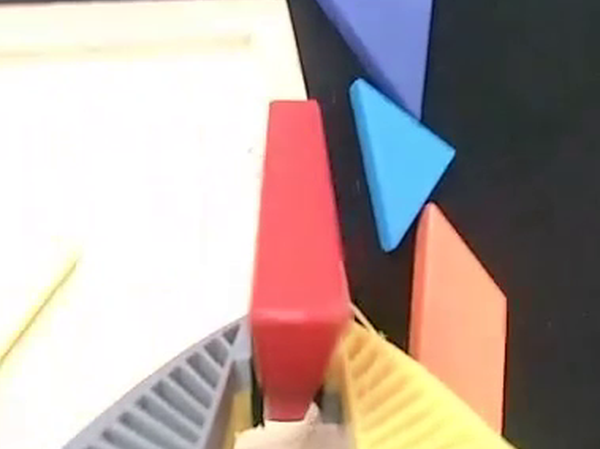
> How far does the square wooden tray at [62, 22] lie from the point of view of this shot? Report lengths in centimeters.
18 centimeters
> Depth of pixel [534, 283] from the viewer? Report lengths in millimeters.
212 millimeters
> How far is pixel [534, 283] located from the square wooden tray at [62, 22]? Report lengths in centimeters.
15 centimeters
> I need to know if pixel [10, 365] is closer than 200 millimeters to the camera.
Yep
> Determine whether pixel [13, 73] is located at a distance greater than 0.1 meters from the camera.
Yep
